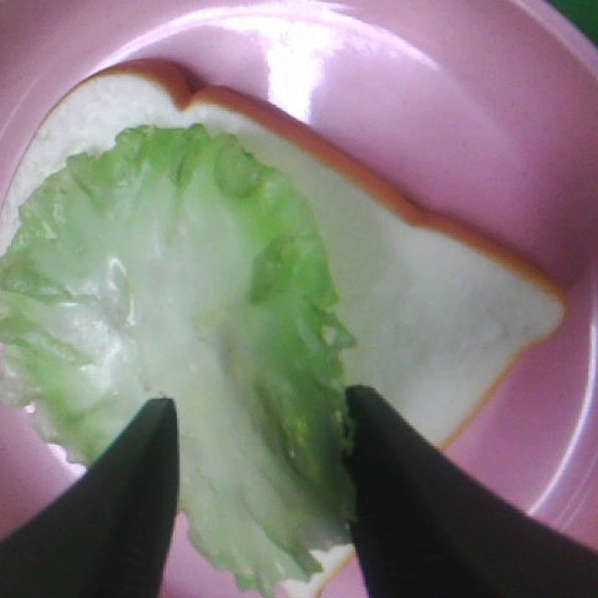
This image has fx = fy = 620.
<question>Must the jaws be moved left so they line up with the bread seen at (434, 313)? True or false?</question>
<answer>False</answer>
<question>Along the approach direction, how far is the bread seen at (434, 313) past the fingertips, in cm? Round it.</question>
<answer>Approximately 4 cm.</answer>
